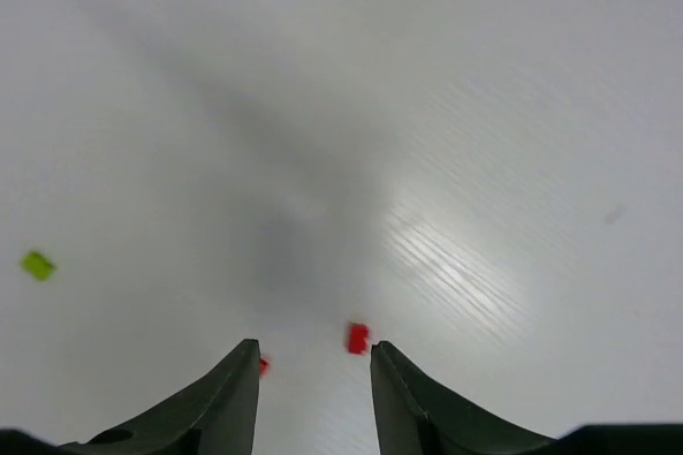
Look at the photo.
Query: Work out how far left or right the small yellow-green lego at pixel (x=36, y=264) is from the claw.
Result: It comes to 16.8cm to the left.
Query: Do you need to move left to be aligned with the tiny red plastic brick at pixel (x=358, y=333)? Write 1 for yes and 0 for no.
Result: 0
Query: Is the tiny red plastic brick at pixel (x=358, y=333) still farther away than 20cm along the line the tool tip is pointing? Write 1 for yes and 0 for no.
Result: 0
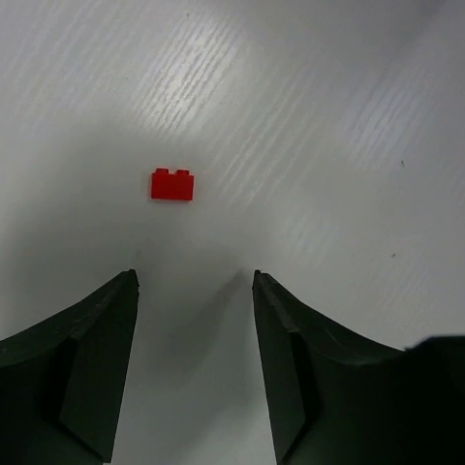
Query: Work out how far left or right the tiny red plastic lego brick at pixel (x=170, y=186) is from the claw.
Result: It comes to 0.8cm to the left.
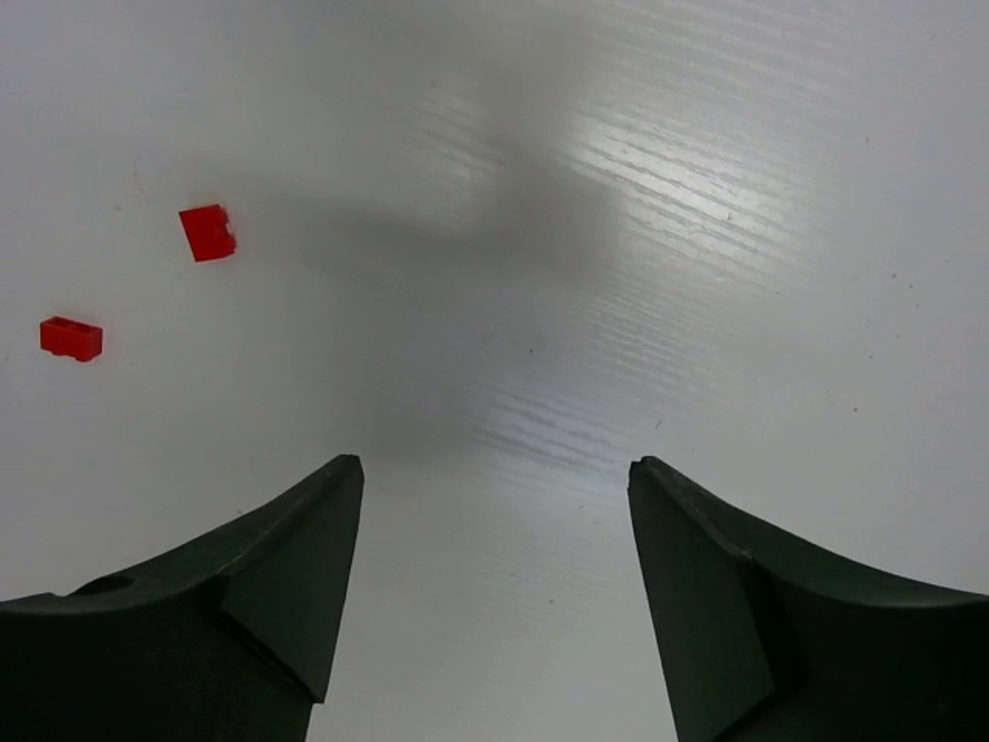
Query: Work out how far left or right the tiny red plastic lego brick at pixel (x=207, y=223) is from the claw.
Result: It comes to 8.7cm to the left.
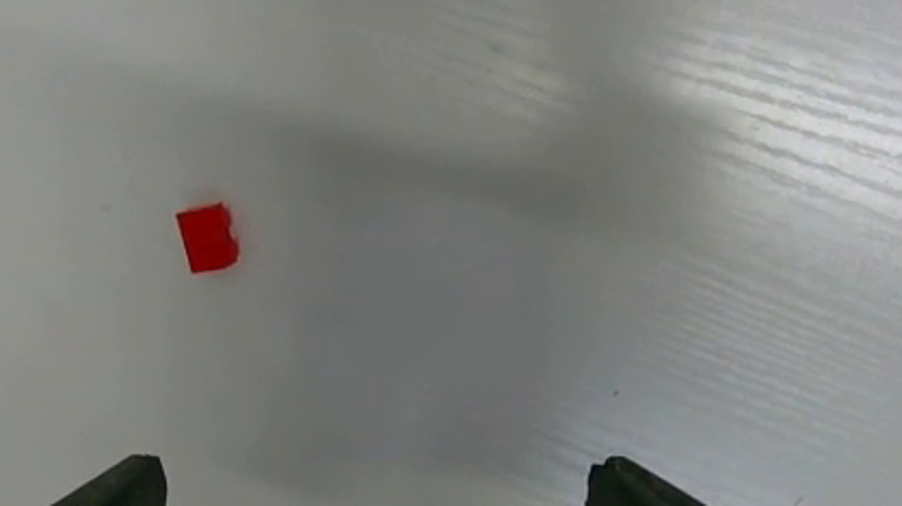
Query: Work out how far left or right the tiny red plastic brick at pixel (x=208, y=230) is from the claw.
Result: It comes to 4.1cm to the left.
